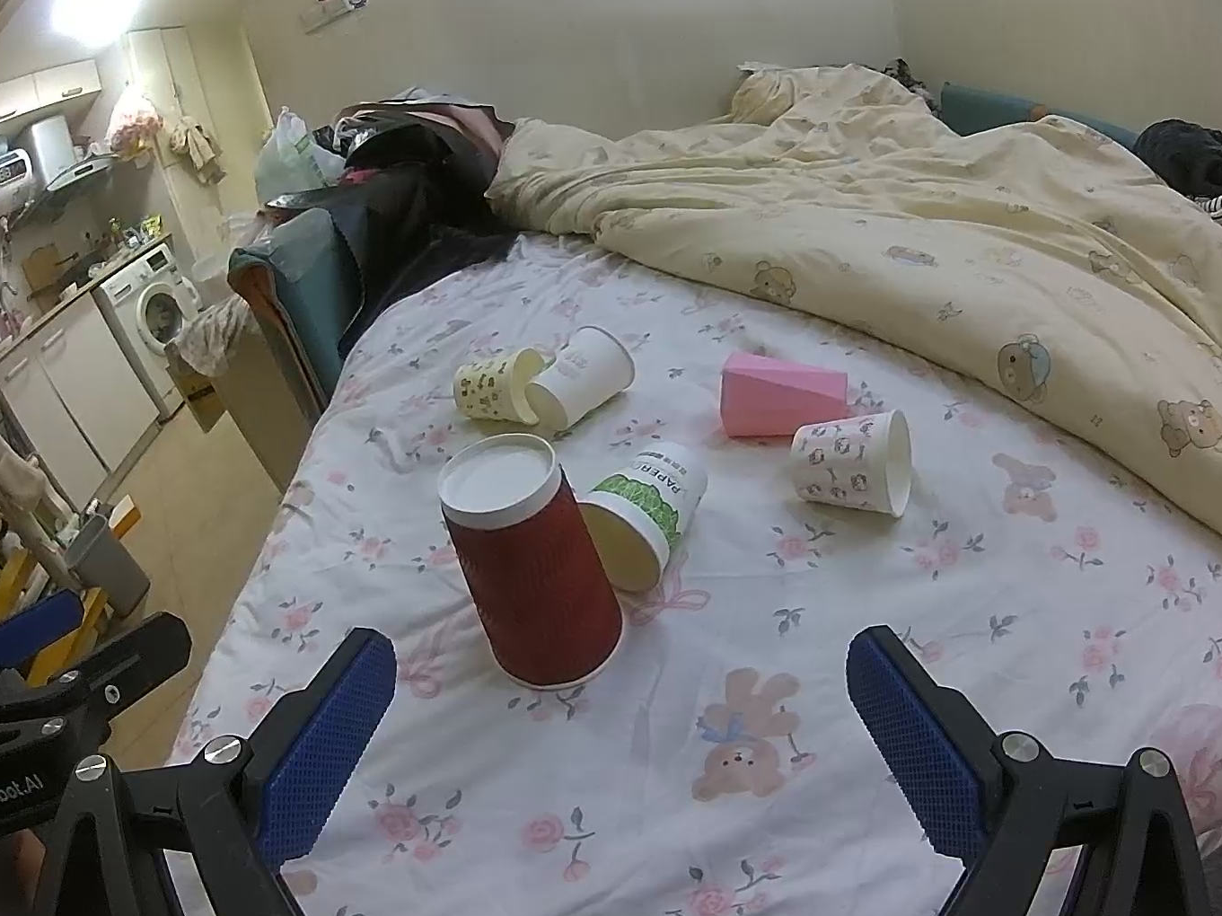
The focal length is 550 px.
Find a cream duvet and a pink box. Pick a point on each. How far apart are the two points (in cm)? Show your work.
Cream duvet: at (958, 256), depth ≈ 46.5 cm
Pink box: at (778, 395), depth ≈ 40.4 cm
Offset in the image plane ≈ 28.7 cm
Depth offset = 46.5 - 40.4 = 6.1 cm
Distance = √(offset in the image plane² + depth offset²) = √(28.7² + 6.1²) = 29.3 cm
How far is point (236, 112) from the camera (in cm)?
227.0
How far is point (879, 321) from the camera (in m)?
0.466
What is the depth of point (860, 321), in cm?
48.7
